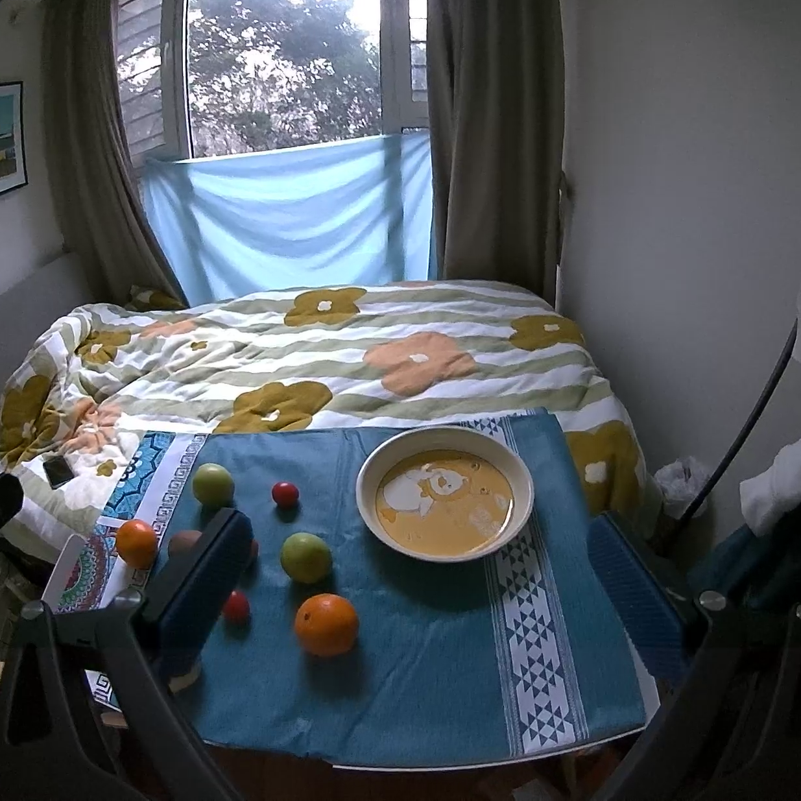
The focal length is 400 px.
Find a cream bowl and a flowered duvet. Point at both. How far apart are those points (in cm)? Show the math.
Cream bowl: pixel (371, 470), depth ≈ 47.1 cm
Flowered duvet: pixel (351, 360), depth ≈ 105.1 cm
Gap in the image plane ≈ 22.7 cm
Depth gap = 105.1 - 47.1 = 58.0 cm
Distance = √(gap in the image plane² + depth gap²) = √(22.7² + 58.0²) = 62.3 cm
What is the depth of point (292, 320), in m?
1.28
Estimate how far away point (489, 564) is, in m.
0.39
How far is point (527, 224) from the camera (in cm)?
144.7
